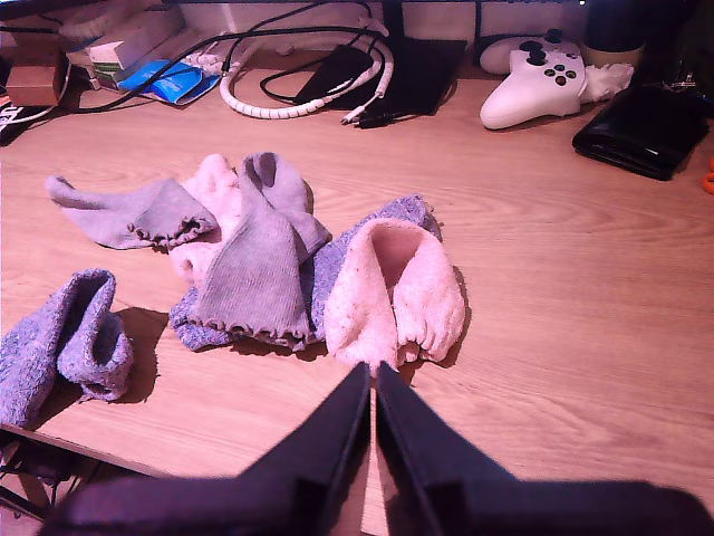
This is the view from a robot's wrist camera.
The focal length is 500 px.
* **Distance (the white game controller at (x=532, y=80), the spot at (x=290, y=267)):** 12.6in
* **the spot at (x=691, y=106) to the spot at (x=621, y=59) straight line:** 3.8in
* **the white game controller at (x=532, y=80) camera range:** 20.0in
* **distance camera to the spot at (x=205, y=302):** 13.4in
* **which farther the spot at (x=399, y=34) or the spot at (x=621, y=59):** the spot at (x=399, y=34)
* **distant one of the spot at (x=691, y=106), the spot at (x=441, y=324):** the spot at (x=691, y=106)
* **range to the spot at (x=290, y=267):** 14.8in
